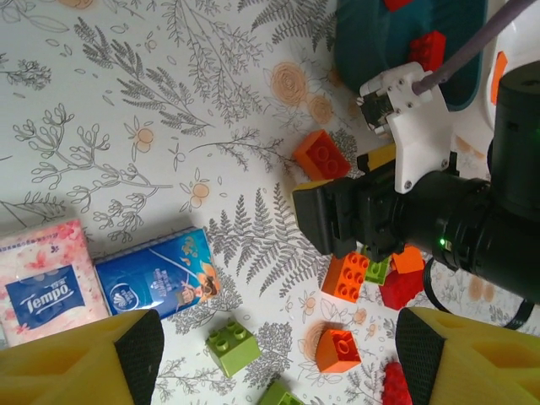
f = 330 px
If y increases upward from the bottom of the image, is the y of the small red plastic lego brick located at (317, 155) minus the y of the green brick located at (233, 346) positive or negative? positive
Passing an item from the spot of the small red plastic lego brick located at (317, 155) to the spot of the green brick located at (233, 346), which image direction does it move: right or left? left
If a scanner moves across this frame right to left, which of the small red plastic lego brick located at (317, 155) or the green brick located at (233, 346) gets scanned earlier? the small red plastic lego brick
